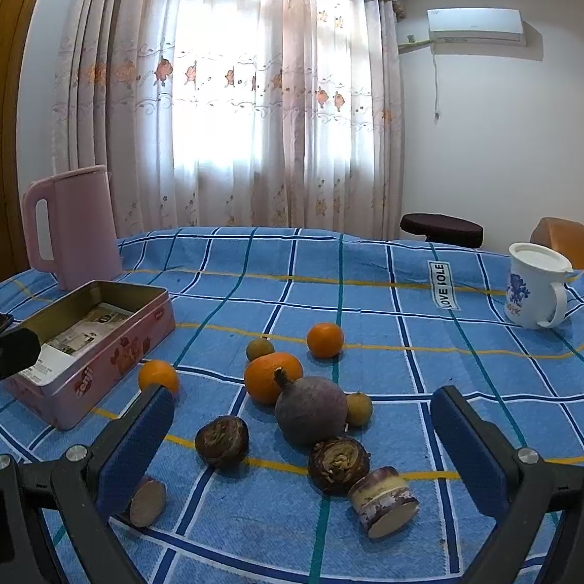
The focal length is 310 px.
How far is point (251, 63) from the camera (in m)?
1.18
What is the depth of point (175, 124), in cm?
104.0
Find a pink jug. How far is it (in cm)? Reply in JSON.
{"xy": [78, 198], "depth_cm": 41.3}
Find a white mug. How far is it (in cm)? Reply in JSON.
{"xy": [535, 294], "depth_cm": 32.1}
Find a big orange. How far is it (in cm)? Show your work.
Location: (259, 377)
Edges: (249, 395), (291, 354)
Apparent span = √((291 - 249)² + (395 - 354)²) = 59 px
Actual span ≈ 4.7 cm
Depth = focal length × actual span / apparent span = 310 × 4.7 / 59 = 24.7 cm
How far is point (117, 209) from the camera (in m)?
1.01
